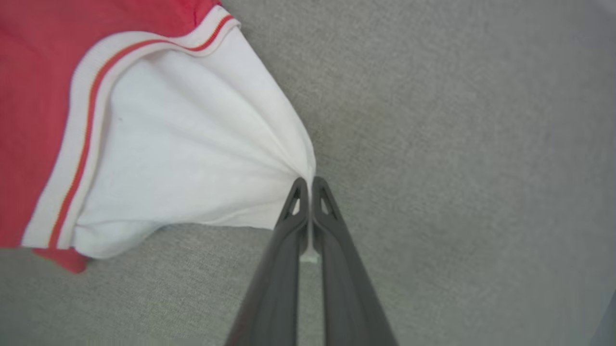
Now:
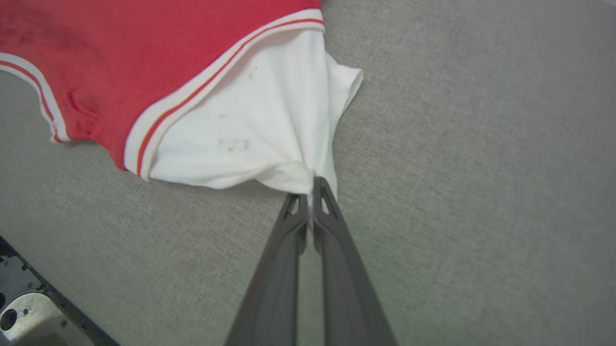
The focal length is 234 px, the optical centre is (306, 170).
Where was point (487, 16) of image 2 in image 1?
[418, 92]
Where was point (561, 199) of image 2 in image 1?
[427, 324]
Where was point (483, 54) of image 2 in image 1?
[392, 164]
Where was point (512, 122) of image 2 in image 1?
[400, 252]
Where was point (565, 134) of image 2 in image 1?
[459, 256]
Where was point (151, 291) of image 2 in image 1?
out of view
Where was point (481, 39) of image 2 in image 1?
[396, 139]
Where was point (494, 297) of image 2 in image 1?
out of view
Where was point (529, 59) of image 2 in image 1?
[453, 160]
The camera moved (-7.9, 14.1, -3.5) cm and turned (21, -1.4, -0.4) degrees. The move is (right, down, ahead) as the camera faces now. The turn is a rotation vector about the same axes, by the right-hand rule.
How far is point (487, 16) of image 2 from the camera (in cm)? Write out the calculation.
Match in image 1: (418, 92)
Lens distortion: too large to triangulate
Estimated depth ≈ 19.3 cm
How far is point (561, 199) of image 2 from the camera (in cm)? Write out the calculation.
Match in image 1: (427, 324)
Lens distortion: too large to triangulate
Estimated depth ≈ 14.3 cm
